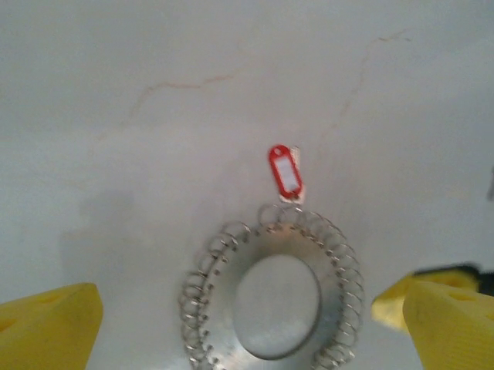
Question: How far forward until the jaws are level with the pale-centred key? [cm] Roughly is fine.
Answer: 18 centimetres.

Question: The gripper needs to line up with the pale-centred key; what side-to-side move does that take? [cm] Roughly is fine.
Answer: 3 centimetres to the right.

